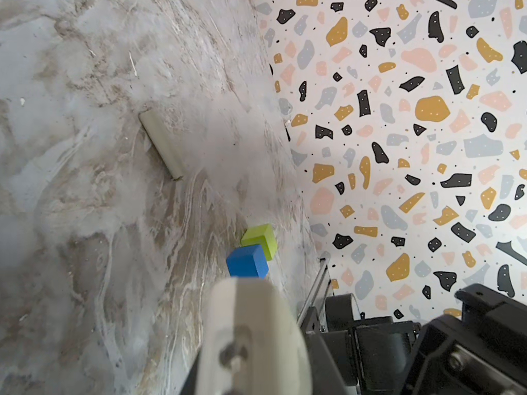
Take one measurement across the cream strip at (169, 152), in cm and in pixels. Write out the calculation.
Real size ~ 5.8 cm
Opposite edges: (146, 111), (183, 176)
Size in the image = sqrt((183 - 146)**2 + (176 - 111)**2) = 75 px
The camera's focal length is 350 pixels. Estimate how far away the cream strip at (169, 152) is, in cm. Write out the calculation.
Depth = focal length * real size / size in the image = 350 * 5.8 / 75 = 27.1 cm
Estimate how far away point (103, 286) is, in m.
0.200
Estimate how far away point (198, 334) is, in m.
0.273
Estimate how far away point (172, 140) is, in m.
0.306
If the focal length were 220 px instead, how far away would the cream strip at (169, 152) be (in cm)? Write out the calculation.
Depth = focal length * real size / size in the image = 220 * 5.8 / 75 = 17.0 cm
